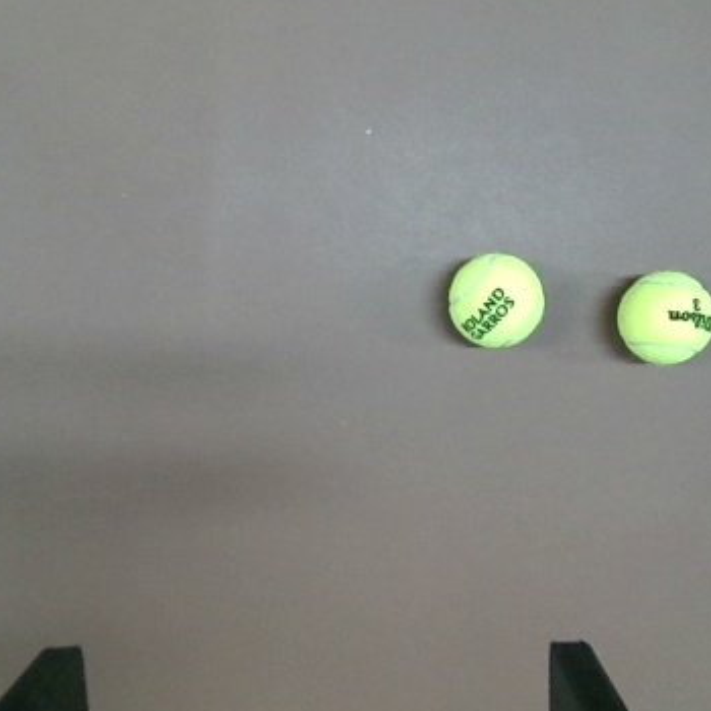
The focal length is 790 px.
In the gripper's forward direction, the gap from the tips to the yellow-green tennis ball seen at x=498, y=297 measures 0.390 m.
The TCP must translate sideways to align with the yellow-green tennis ball seen at x=498, y=297, by 0.103 m to the right.
To bring the jaws onto the yellow-green tennis ball seen at x=498, y=297 vertically in the wrist view, the gripper should travel 0.066 m up.
